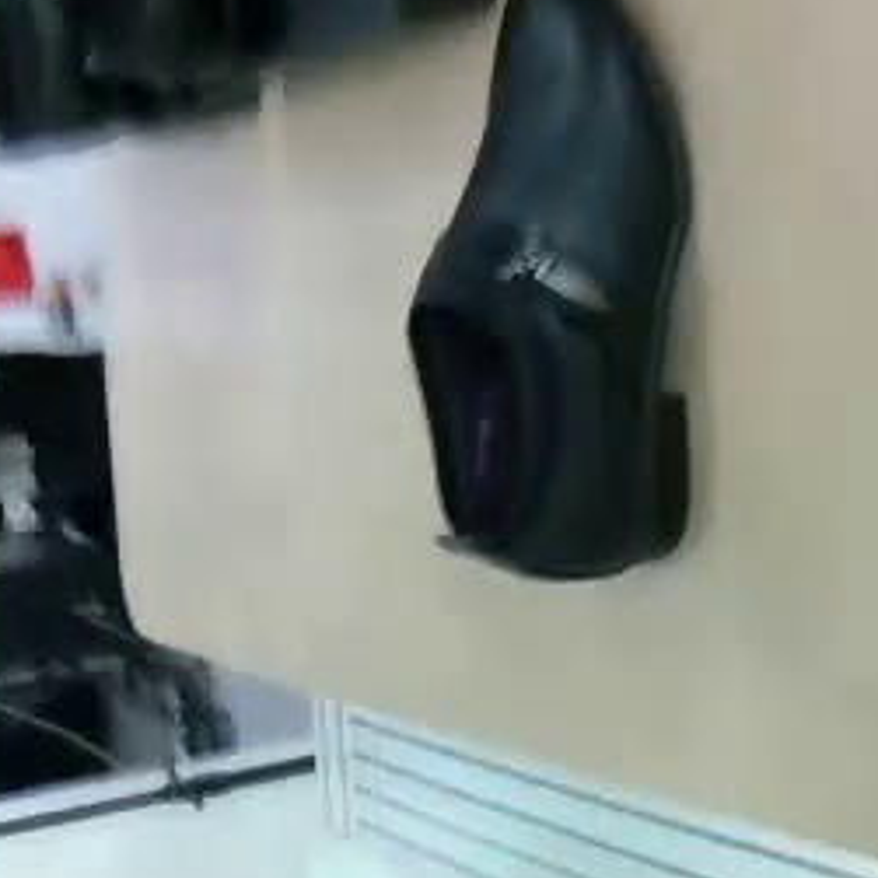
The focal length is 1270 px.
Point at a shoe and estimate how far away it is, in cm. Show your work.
Pixel: (547, 281)
Endpoints: (428, 267), (676, 267)
Span in pixels = 676 − 428 = 248 px
Real span ≈ 10.1 cm
Distance = focal length × real span ÷ span in pixels = 1270 × 10.1 ÷ 248 = 51.7 cm
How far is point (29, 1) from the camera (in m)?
0.656
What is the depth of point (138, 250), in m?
0.922
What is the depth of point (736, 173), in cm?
49.2
